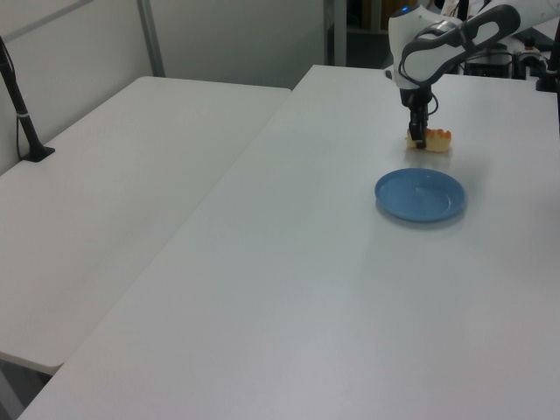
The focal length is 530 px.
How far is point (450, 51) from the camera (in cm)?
107.2
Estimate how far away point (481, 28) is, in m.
1.02
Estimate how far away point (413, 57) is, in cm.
111.8
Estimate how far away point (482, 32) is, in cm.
102.0
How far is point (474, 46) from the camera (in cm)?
104.4
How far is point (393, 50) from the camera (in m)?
1.24
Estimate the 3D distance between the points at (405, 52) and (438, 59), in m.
0.08
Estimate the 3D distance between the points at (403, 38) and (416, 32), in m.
0.03
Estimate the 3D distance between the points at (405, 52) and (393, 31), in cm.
9.9
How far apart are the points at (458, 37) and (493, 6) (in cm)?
8.2
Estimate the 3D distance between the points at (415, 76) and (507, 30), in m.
0.20
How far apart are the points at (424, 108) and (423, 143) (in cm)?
9.0
